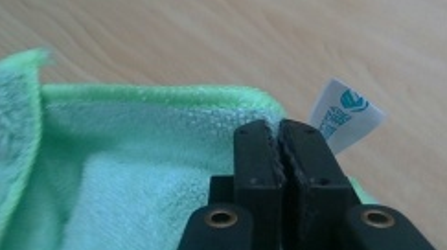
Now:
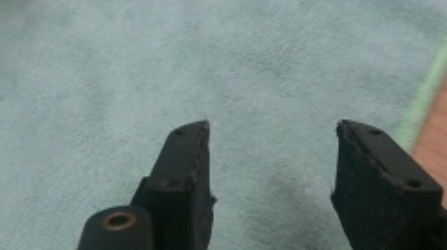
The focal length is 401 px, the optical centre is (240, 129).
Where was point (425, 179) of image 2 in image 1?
on the gripper
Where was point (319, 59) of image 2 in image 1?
out of view
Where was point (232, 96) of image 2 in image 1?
out of view
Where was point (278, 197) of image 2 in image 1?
out of view
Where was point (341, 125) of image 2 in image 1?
on the gripper
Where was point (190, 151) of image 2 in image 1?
on the gripper
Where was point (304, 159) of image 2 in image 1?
out of view
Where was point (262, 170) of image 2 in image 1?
out of view
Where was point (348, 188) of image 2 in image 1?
on the gripper
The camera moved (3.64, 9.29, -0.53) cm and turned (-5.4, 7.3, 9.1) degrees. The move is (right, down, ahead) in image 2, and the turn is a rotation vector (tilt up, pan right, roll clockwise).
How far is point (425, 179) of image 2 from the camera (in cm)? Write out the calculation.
Match in image 1: it moves with the camera, so can't triangulate
Estimated depth ≈ 7.3 cm
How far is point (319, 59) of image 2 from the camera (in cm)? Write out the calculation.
Match in image 1: out of view, so can't triangulate
Estimated depth ≈ 17.4 cm
